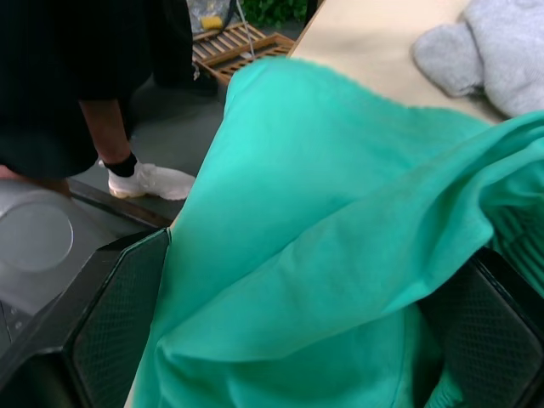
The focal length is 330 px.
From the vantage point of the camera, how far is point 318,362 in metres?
0.083

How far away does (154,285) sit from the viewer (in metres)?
0.089

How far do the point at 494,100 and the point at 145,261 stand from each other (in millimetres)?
231

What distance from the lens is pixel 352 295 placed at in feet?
0.223

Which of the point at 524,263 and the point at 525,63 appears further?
the point at 525,63

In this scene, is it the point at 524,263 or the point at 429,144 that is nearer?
the point at 524,263

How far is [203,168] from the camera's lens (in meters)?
0.120

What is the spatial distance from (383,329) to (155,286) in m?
0.061

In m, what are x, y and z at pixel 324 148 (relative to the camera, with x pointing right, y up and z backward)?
(0.019, 0.020, -0.122)

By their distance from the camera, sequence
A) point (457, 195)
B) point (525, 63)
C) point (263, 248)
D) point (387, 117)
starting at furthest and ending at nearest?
point (525, 63) → point (387, 117) → point (263, 248) → point (457, 195)

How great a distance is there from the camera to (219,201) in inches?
4.15

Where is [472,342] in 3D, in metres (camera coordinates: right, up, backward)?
(0.041, -0.029, -0.069)

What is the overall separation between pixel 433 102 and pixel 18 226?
323 mm

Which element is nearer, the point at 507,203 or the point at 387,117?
the point at 507,203

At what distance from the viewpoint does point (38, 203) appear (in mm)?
284

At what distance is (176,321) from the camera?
90mm

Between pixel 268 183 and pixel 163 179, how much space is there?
935mm

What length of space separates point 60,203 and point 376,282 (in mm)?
320

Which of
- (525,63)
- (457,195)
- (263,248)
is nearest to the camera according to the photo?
(457,195)

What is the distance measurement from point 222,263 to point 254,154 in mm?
42

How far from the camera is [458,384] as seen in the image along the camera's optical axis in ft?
0.240

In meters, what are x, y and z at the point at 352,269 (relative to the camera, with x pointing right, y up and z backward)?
(0.017, -0.014, -0.069)

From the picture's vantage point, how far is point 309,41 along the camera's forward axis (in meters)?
0.227
